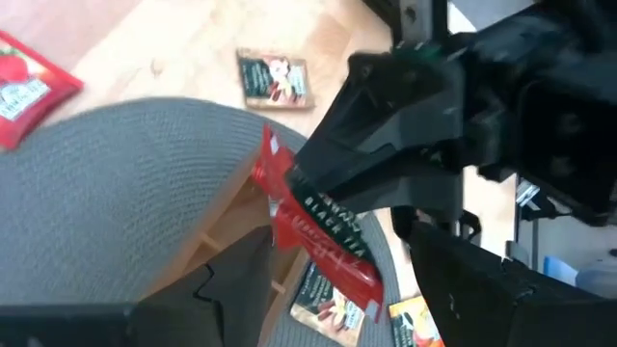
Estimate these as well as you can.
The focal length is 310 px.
<question>How far is the fingertip position from the red tea packet at 37,85 (centimeters)? Answer in JSON.</question>
<answer>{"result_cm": 22.9}</answer>
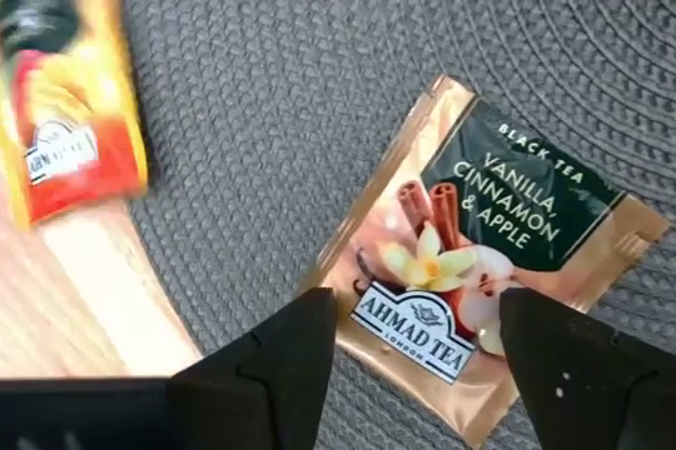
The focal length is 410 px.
<question>How far is the fingertip position from the orange-yellow packet at 56,98 (centimeters)? Answer in JSON.</question>
<answer>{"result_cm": 13.1}</answer>
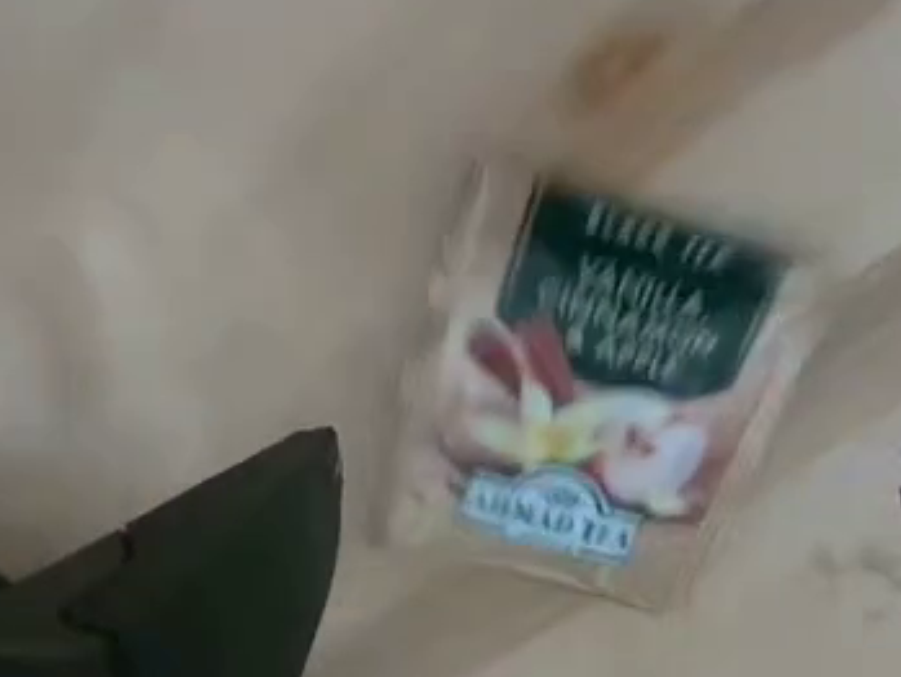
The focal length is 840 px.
<question>How far is the fingertip position from the whitish packet (centimeters)? Answer in JSON.</question>
<answer>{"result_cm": 4.6}</answer>
